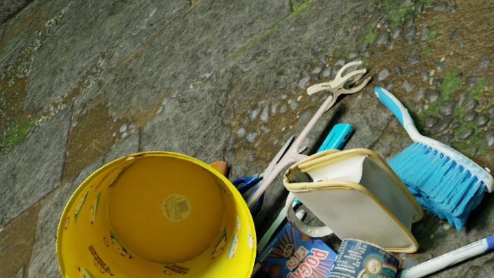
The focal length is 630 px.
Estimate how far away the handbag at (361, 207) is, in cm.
78.0
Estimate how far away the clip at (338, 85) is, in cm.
101.4
